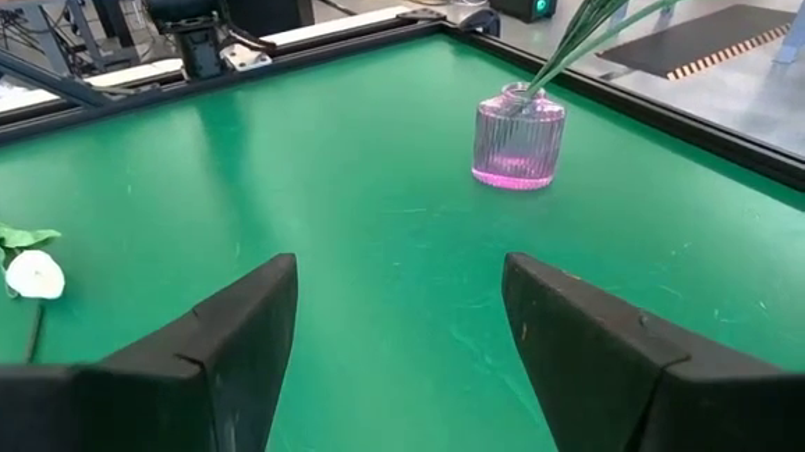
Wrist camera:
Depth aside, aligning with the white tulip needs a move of 0.235 metres left and 0.107 metres down.
